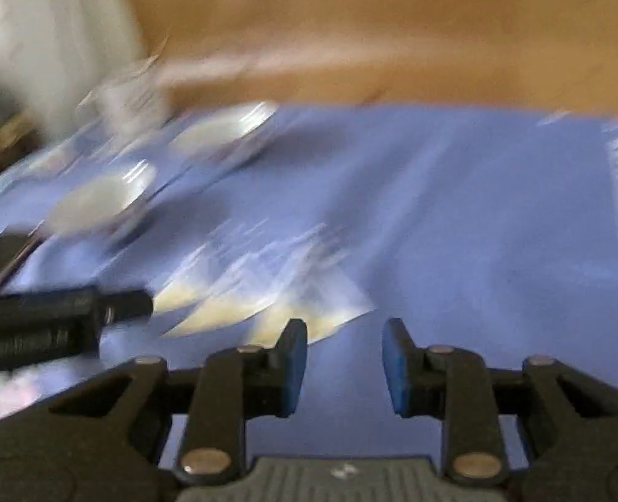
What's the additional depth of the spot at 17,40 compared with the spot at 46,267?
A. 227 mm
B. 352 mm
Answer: A.
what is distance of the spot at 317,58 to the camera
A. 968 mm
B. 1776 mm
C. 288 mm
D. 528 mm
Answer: D.
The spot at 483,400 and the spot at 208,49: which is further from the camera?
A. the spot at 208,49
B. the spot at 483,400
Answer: A.
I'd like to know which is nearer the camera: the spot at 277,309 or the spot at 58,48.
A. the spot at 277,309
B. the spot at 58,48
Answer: A.
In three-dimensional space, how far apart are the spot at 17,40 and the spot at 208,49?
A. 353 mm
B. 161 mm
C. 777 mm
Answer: A.
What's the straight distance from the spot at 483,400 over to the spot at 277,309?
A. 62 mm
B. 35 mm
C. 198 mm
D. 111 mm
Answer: C.
